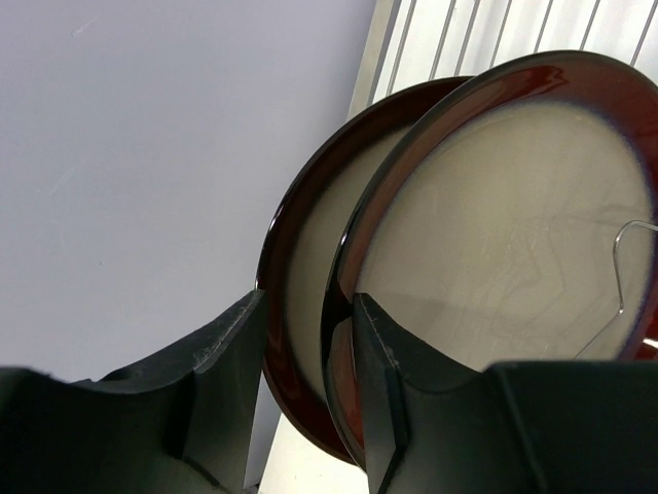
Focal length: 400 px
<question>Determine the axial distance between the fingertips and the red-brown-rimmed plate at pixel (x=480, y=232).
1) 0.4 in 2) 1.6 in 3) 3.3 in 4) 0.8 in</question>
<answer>2</answer>
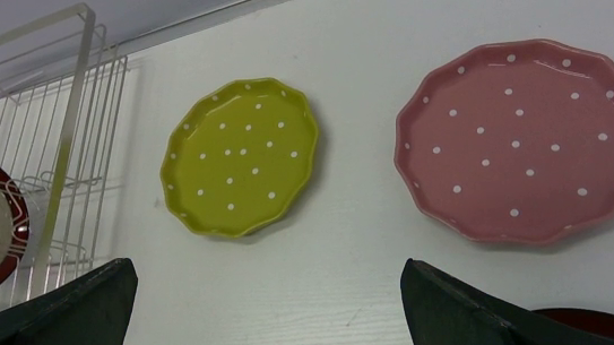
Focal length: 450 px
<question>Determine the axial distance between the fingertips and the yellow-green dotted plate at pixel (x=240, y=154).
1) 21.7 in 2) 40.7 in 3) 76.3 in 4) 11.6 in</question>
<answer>4</answer>
